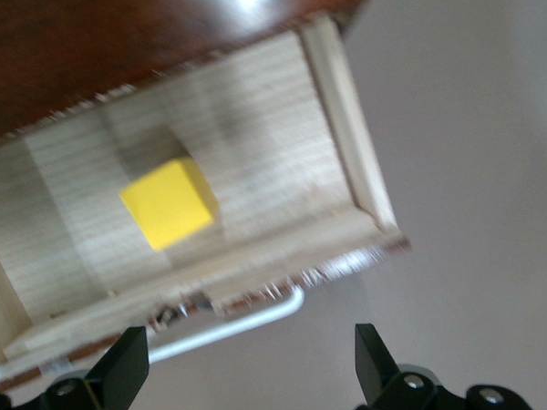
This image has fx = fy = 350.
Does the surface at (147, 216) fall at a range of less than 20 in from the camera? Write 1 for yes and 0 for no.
1
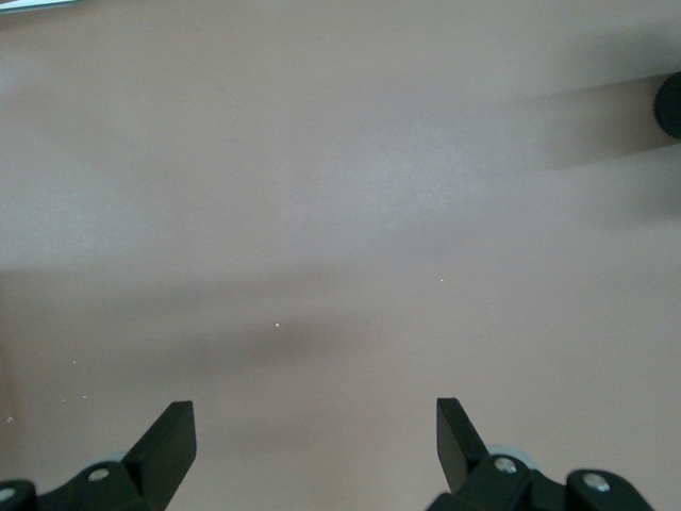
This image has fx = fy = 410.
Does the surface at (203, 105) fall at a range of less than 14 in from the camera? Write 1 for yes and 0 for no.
0
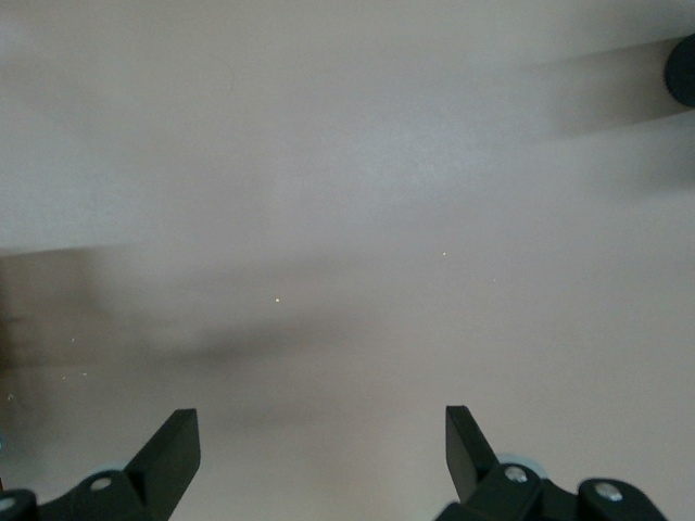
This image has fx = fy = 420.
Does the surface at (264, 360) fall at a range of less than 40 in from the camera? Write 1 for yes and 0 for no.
1
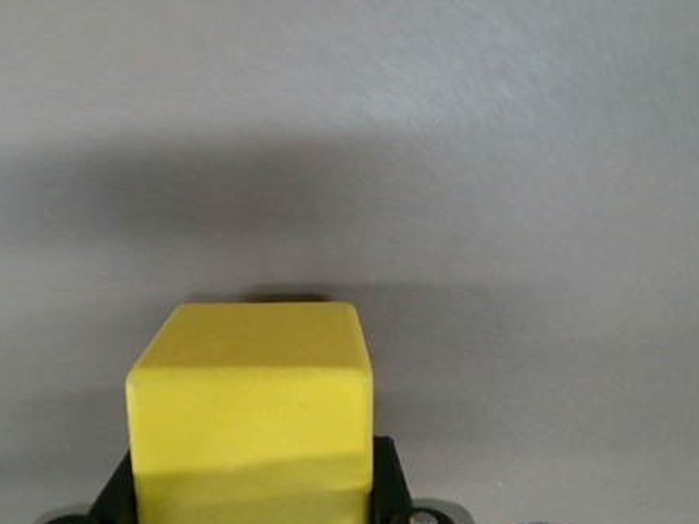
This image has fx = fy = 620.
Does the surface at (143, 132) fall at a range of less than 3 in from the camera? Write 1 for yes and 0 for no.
0
